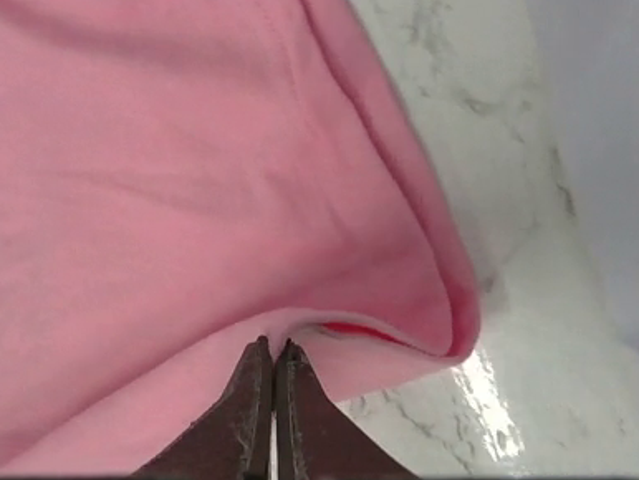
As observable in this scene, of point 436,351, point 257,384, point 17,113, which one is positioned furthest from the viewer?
point 17,113

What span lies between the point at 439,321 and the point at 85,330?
154 millimetres

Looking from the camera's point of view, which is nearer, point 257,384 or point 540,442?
point 257,384

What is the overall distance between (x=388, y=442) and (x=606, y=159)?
0.106 metres

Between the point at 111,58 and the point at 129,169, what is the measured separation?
38 millimetres

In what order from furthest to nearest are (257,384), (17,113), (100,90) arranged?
(17,113) → (100,90) → (257,384)

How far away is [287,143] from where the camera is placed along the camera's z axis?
19.4 centimetres

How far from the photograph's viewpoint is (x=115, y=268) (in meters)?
0.243

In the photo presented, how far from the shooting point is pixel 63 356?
0.272 metres

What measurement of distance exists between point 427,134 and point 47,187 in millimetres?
157

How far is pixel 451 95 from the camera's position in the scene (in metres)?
0.168

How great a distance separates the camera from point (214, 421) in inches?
3.78

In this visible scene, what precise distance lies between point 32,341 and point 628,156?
245 millimetres

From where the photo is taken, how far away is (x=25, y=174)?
0.255 m

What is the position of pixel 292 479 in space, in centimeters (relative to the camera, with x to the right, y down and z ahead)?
(-0.3, 2.9, 7.6)

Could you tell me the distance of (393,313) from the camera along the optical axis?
18.3 cm

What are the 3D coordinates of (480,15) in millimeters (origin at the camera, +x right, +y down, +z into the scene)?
(39, -54, 160)

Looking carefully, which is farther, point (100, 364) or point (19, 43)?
point (100, 364)

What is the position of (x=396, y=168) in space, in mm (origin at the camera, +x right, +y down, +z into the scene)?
(21, -20, 180)

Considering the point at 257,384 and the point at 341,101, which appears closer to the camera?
the point at 257,384

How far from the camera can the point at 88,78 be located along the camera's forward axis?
0.226m

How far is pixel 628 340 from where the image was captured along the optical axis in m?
0.161

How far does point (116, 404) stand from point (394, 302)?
13.5 cm
